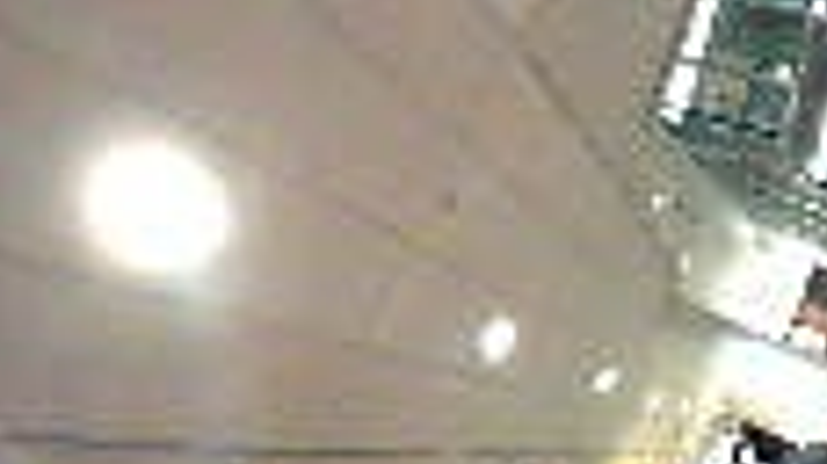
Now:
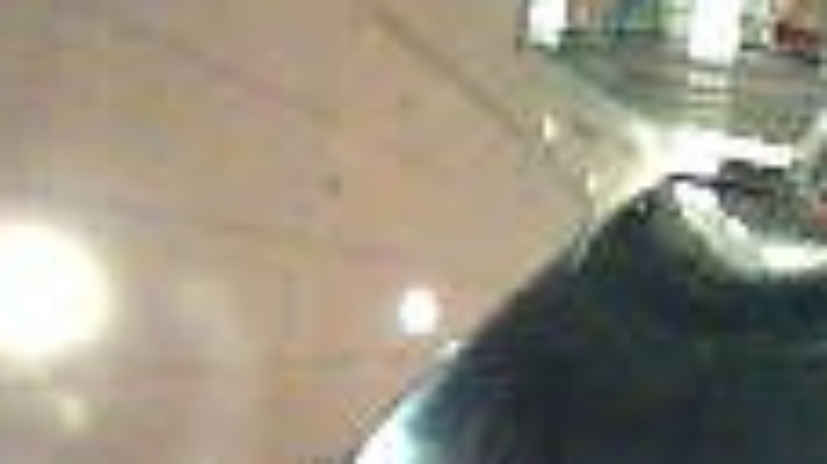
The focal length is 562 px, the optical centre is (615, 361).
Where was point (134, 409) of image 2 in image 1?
[214, 344]
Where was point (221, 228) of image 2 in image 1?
[342, 209]
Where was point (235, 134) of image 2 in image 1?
[379, 128]
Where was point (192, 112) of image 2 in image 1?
[346, 96]
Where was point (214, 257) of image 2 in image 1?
[329, 233]
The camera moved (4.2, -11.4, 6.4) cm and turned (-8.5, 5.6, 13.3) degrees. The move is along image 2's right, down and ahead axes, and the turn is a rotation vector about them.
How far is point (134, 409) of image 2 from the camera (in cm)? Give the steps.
Match in image 1: (214, 344)
Lens distortion: too large to triangulate
Estimated depth ≈ 156.7 cm
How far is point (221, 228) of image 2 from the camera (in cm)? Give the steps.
Match in image 1: (342, 209)
Lens distortion: too large to triangulate
Estimated depth ≈ 176.9 cm
